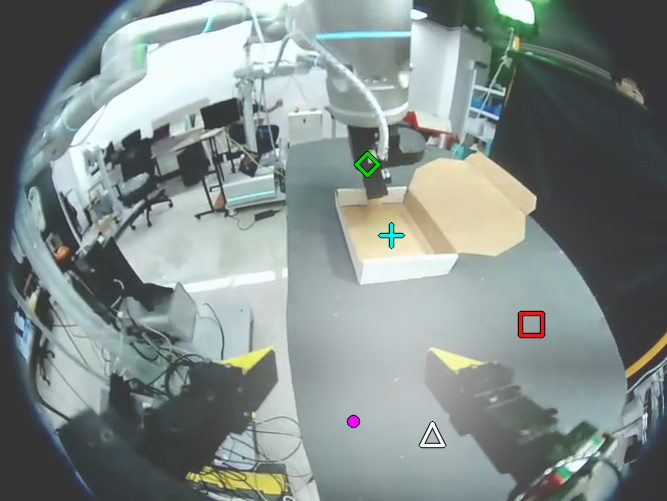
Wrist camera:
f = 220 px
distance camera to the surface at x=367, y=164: 0.288 m
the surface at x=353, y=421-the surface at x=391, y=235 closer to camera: the surface at x=353, y=421
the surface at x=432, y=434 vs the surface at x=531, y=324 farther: the surface at x=531, y=324
